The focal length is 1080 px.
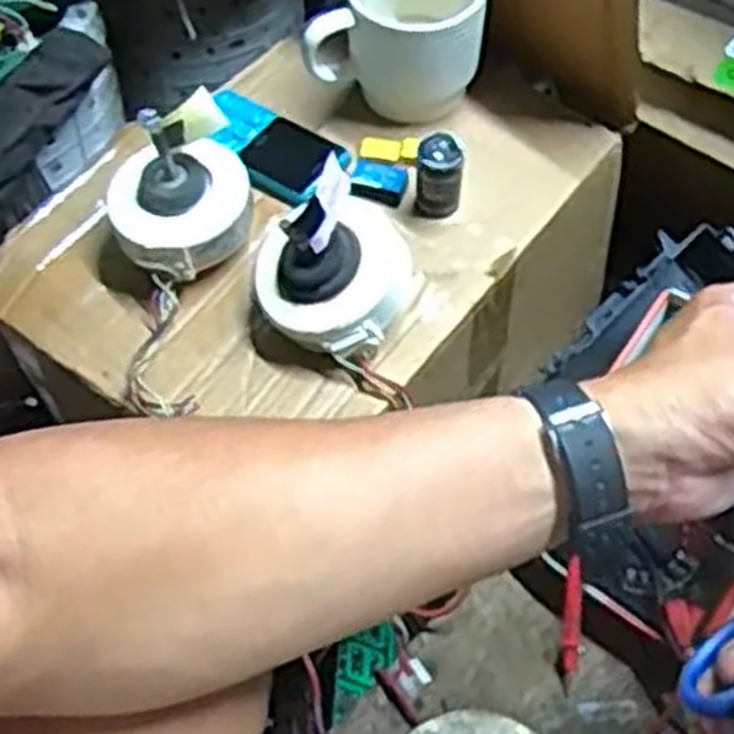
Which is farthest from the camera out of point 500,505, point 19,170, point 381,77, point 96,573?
point 19,170

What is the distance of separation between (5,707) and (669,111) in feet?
1.95

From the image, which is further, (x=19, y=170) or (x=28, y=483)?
(x=19, y=170)

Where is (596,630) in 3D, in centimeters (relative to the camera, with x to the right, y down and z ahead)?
(11.9, 13.6, 58.7)

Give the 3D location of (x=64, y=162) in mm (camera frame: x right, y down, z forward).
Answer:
(-255, -172, 886)

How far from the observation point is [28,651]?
0.38 meters

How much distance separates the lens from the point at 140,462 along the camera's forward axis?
39.6 cm

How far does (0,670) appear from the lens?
1.233 ft

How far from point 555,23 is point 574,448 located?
1.396 feet

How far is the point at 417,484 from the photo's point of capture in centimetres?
41.2

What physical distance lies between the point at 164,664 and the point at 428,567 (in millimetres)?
101

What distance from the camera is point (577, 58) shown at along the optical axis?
30.05 inches

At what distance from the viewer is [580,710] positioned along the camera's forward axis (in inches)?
22.70

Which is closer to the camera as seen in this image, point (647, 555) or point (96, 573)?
point (96, 573)

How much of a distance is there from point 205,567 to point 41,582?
0.06m

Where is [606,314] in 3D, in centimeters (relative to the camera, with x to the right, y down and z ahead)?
(13.6, -3.1, 62.1)

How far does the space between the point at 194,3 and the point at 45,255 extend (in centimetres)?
36.2

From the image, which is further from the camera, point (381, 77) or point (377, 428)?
point (381, 77)

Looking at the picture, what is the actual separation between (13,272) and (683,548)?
0.44 meters

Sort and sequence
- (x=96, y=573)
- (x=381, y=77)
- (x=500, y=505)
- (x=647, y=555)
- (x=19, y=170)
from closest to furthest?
(x=96, y=573) < (x=500, y=505) < (x=647, y=555) < (x=381, y=77) < (x=19, y=170)

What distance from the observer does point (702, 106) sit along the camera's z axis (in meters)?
0.76

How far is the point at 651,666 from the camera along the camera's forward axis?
1.928ft

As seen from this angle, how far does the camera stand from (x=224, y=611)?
0.39m
